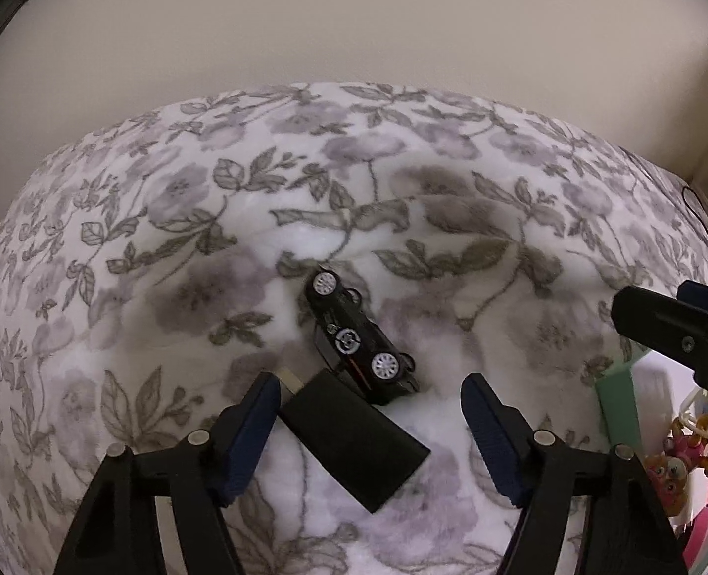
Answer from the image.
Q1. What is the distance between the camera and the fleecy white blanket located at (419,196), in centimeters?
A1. 18.6 centimeters, roughly.

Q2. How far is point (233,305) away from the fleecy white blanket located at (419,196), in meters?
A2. Close to 0.131 meters.

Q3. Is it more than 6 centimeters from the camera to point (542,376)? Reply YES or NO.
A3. YES

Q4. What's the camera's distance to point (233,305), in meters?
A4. It's 0.159 meters away.

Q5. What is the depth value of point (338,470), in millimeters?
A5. I'd say 87 millimeters.

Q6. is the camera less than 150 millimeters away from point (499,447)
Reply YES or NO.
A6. YES

